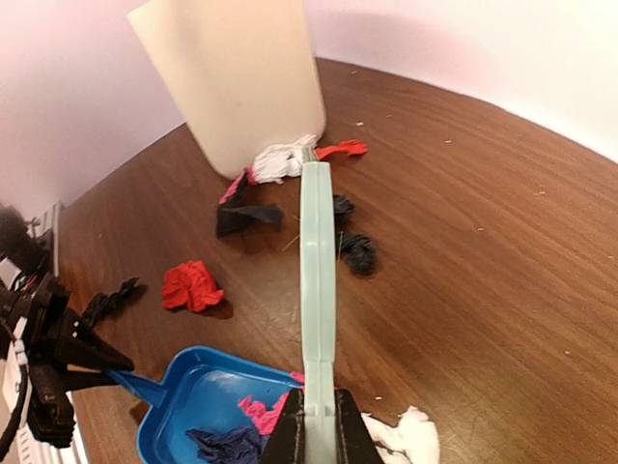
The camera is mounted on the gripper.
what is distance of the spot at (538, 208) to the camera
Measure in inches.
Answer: The spot at (538, 208) sits about 11.8 in away.
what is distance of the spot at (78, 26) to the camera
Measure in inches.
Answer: The spot at (78, 26) sits about 17.3 in away.
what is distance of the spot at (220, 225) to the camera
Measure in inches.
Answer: The spot at (220, 225) sits about 14.3 in away.
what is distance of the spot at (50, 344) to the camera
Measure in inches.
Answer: The spot at (50, 344) sits about 7.1 in away.
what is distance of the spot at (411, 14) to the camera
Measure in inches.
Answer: The spot at (411, 14) sits about 18.7 in away.
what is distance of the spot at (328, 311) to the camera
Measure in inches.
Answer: The spot at (328, 311) sits about 3.5 in away.
